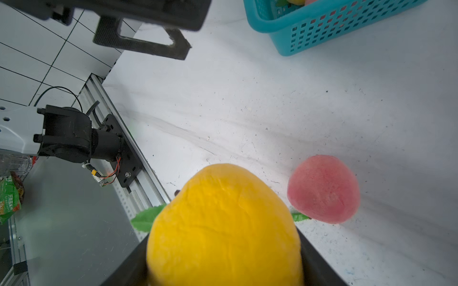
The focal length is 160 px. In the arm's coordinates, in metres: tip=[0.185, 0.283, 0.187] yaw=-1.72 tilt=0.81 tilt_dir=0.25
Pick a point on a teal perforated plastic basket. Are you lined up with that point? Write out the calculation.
Teal perforated plastic basket: pixel (330, 21)
Where the gripper would land if lowered vertically: (224, 234)
Offset right in the image: about 0.105 m
Offset up in the image: about 0.219 m
Image right, in the arm's axes = (cos(yaw), sin(yaw)) = (cos(-1.72), sin(-1.72)) = (-0.149, -0.989)
Image up, in the arm's axes = (-sin(yaw), cos(yaw)) = (0.989, -0.149)
Move = offset right * image right + offset up * image up = 0.105 * (-0.149, -0.989) + 0.219 * (0.989, -0.149) = (0.201, -0.136) m
Target = tip + move = (0.185, 0.283) + (0.201, -0.136) = (0.386, 0.147) m
Distance to move = sqrt(0.201^2 + (-0.136)^2) = 0.243 m
Lined up (within 0.02 m)? 0.243 >= 0.02, so no
